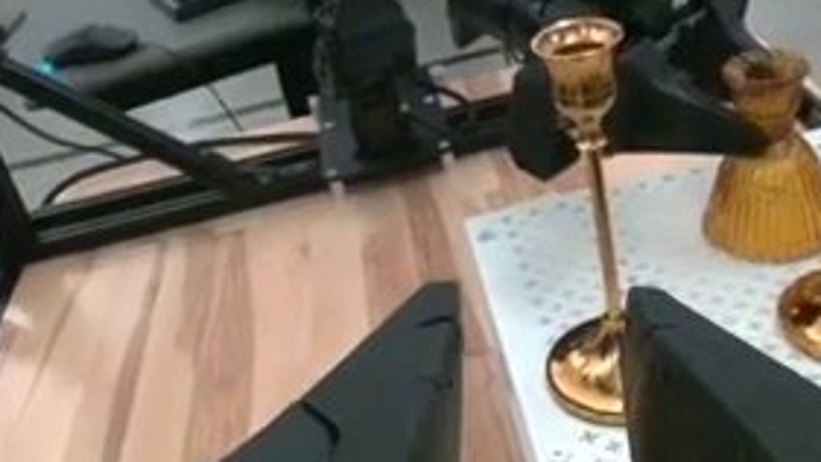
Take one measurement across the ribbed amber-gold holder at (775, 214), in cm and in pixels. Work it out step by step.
Actual size ≈ 10.2 cm
Edge pixels: (735, 58), (781, 261)
Size in pixels = sqrt((781 - 735)^2 + (261 - 58)^2) = 208 px
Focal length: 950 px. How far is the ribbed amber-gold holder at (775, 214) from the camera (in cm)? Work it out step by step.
Depth = focal length * actual size / size in pixels = 950 * 10.2 / 208 = 46.6 cm
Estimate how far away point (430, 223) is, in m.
0.824
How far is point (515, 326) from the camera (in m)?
0.460
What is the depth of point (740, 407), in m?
0.073
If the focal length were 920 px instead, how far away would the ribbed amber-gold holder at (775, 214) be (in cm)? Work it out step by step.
Depth = focal length * actual size / size in pixels = 920 * 10.2 / 208 = 45.1 cm
